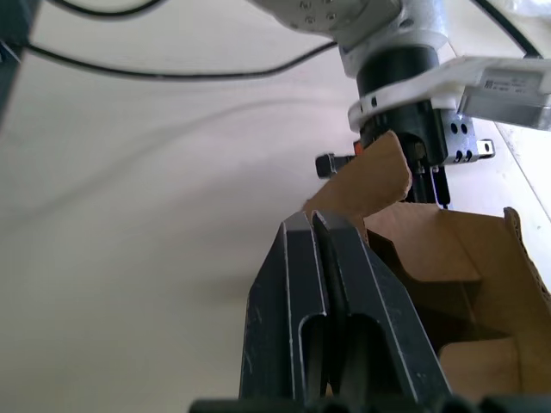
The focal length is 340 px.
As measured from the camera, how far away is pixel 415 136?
163 millimetres

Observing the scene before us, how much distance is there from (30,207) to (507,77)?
0.748ft

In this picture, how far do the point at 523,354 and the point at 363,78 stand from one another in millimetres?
147

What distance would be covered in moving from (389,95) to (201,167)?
0.114 metres

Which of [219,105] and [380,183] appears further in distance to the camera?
[219,105]

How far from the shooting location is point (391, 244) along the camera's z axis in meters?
0.123

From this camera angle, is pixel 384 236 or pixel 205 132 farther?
pixel 205 132

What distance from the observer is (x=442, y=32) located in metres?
0.168

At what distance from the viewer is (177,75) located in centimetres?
23.2

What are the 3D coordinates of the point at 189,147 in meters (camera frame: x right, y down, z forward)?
(-0.054, -0.036, 0.211)

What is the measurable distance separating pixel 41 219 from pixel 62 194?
0.017 m

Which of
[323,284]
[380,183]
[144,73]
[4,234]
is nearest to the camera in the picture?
[323,284]

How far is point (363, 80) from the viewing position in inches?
7.39

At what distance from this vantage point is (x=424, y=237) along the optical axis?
0.424 feet

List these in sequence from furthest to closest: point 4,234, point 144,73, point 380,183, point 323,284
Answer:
1. point 144,73
2. point 4,234
3. point 380,183
4. point 323,284

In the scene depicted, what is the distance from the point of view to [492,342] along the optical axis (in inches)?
4.19

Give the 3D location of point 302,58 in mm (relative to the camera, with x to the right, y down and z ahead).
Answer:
(21, -114, 259)

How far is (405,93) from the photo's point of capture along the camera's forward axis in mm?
162

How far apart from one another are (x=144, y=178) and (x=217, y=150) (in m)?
0.048

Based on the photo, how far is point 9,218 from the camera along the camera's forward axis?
169 millimetres

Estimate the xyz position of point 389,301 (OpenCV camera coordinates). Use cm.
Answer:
(2.1, 1.8, 6.1)

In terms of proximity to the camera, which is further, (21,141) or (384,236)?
(21,141)

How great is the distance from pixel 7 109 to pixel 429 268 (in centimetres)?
24.1
